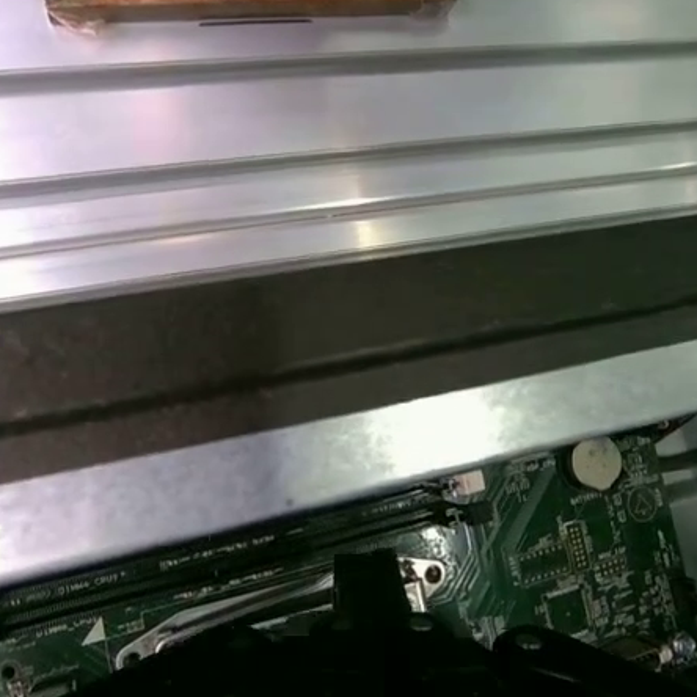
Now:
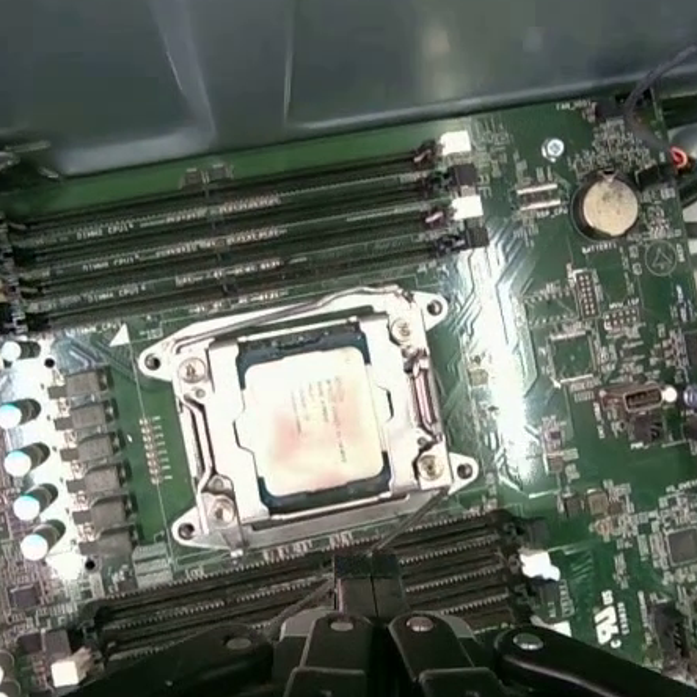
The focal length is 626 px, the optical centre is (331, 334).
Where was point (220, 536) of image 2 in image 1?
out of view
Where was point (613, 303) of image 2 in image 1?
[602, 553]
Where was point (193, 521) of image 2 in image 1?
out of view
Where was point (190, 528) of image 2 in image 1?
out of view
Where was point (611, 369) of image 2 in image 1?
[605, 623]
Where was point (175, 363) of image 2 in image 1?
hidden
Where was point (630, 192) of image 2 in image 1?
[613, 445]
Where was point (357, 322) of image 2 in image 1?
hidden
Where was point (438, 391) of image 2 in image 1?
hidden
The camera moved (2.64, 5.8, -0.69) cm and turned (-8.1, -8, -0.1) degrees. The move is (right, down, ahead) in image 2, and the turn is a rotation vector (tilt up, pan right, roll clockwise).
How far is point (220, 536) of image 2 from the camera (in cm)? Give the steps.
Same point in image 1: out of view, so can't triangulate
Estimated depth ≈ 20.1 cm
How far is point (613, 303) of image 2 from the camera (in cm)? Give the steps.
Same point in image 1: (602, 553)
Lens distortion: small
With the camera's turn undone = (602, 553) rotated by (8.1, 8, 0.1) degrees = (699, 470)
Disparity in y = 470 − 303 = 167 px
Pixels from centre = 470 − 334 = 136 px
Depth = (focal length × move down − pixels from centre × move ahead) ÷ disparity = (626 × 5.8 − 136 × (-0.69)) ÷ 167 = (3630.8 − (-93.84)) ÷ 167 = 3724.64 ÷ 167 = 22.3 cm
